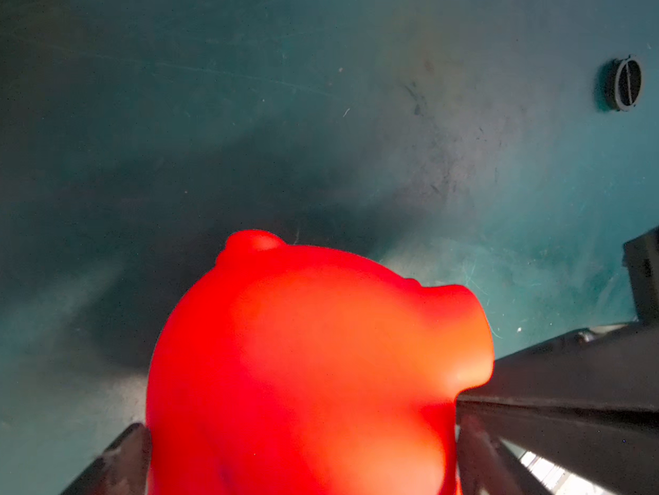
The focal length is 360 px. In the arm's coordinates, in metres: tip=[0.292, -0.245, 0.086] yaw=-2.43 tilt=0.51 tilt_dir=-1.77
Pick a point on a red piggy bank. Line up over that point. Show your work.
Red piggy bank: at (310, 363)
Going straight down, the gripper lands at: (303, 411)
Gap right in the picture ≈ 0.000 m
Gap up in the picture ≈ 0.014 m
Picture right, in the arm's axes = (cos(yaw), sin(yaw)) = (cos(-2.43), sin(-2.43)) = (-0.757, -0.653)
Picture up, in the arm's axes = (-sin(yaw), cos(yaw)) = (0.653, -0.757)
Move = gap right × picture right + gap up × picture up = 0.000 × (-0.757, -0.653) + 0.014 × (0.653, -0.757) = (0.009, -0.011) m
New position = tip + move = (0.292, -0.245) + (0.009, -0.011) = (0.301, -0.256) m
Length of the move = √(0.009² + (-0.011)²) = 0.014 m
Lined up to begin with (within 0.02 m)? 0.014 < 0.02, so yes
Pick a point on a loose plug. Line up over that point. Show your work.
Loose plug: at (623, 83)
Going straight down, the gripper lands at: (303, 411)
Gap right in the picture ≈ 0.276 m
Gap up in the picture ≈ 0.105 m
Picture right, in the arm's axes = (cos(yaw), sin(yaw)) = (cos(-2.43), sin(-2.43)) = (-0.757, -0.653)
Picture up, in the arm's axes = (-sin(yaw), cos(yaw)) = (0.653, -0.757)
Move = gap right × picture right + gap up × picture up = 0.276 × (-0.757, -0.653) + 0.105 × (0.653, -0.757) = (-0.140, -0.260) m
New position = tip + move = (0.292, -0.245) + (-0.140, -0.260) = (0.152, -0.505) m
Length of the move = √((-0.140)² + (-0.260)²) = 0.295 m
Lined up to begin with (within 0.02 m)? 0.295 ≥ 0.02, so no
